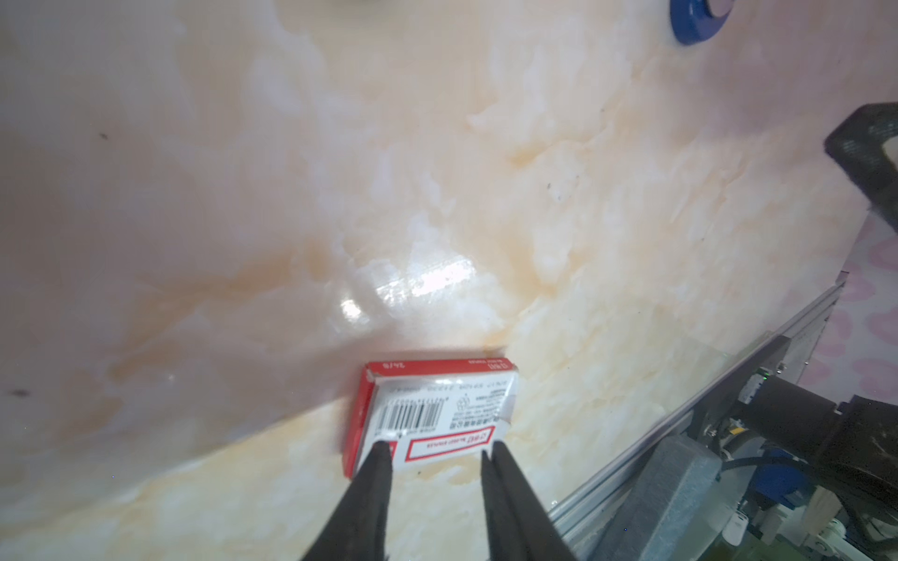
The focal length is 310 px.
### I'm curious how wide the box is. (in mm) Format: JSON
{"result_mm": 40}

### Compute the depth of the box in camera coordinates. (in mm) Format: JSON
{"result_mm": 119}

